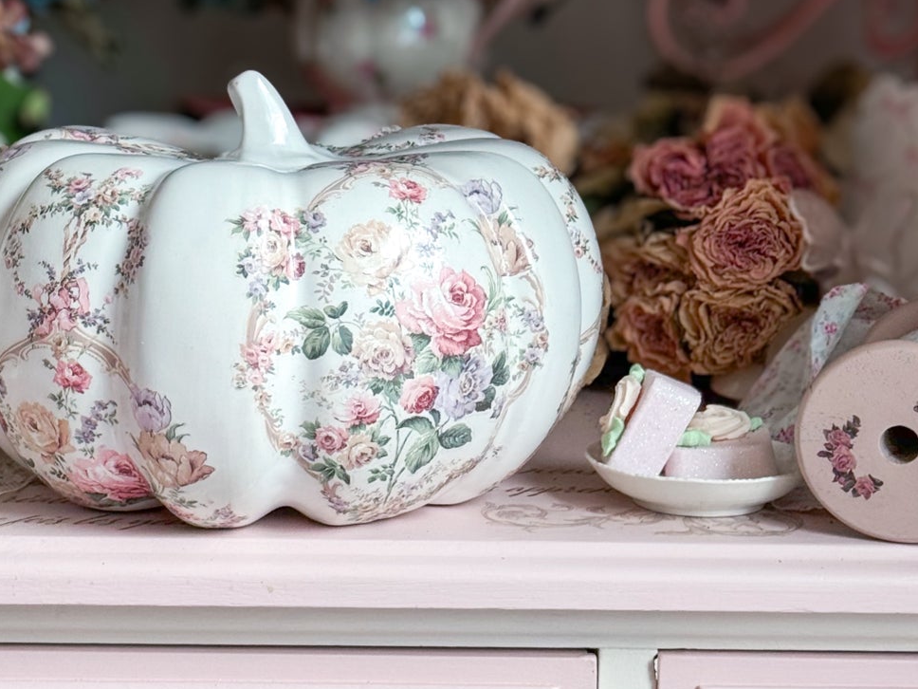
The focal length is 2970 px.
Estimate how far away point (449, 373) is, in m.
0.991
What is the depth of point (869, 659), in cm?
103.3
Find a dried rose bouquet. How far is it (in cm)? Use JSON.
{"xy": [717, 238], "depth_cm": 112.3}
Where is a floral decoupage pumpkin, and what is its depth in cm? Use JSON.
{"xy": [271, 313], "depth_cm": 97.7}
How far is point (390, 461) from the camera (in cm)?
99.9
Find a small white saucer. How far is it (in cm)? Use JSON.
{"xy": [695, 491], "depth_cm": 104.4}
